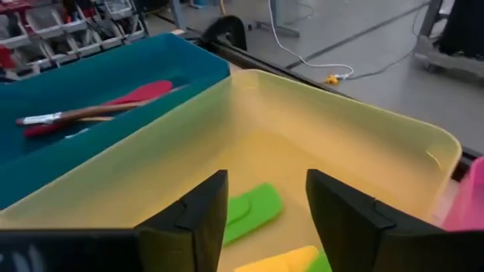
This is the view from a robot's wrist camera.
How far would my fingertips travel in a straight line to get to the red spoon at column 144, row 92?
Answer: 11.7 inches
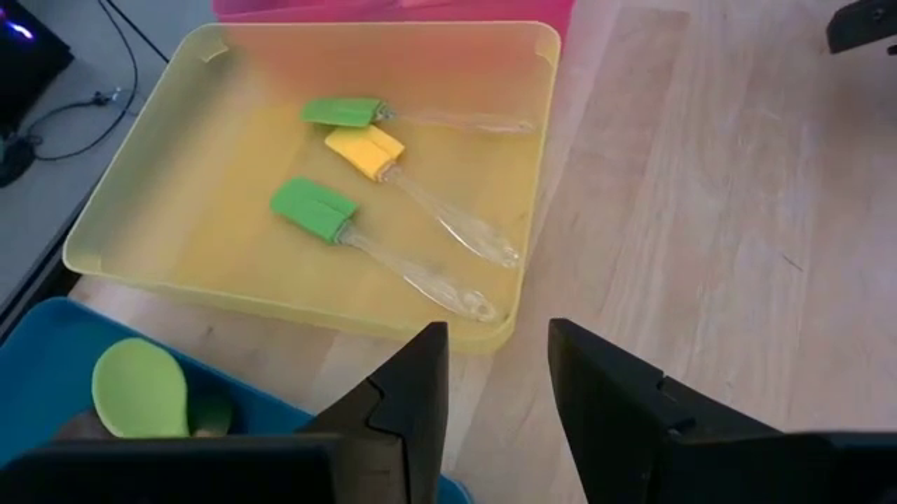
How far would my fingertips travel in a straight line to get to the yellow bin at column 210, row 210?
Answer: 11.6 inches
